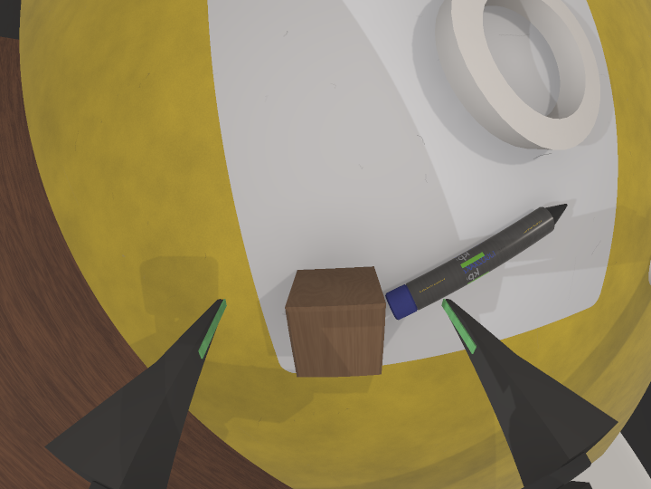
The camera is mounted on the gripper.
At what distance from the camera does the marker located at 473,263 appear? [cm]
roughly 12.6 cm

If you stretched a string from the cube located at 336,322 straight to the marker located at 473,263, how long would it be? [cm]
roughly 7.8 cm

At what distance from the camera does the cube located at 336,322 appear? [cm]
roughly 10.8 cm

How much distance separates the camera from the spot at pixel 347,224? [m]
roughly 0.138 m

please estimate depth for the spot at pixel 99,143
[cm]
roughly 12.6 cm

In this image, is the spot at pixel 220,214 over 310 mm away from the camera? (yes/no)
no

